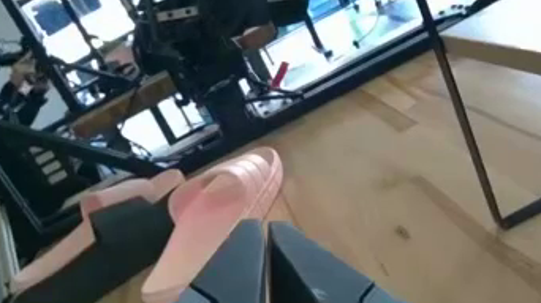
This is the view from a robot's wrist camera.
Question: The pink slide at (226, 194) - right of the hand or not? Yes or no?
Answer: no

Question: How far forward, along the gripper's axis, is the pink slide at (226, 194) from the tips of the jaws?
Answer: approximately 387 millimeters

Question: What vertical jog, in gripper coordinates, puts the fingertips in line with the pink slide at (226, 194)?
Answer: down: 169 millimeters

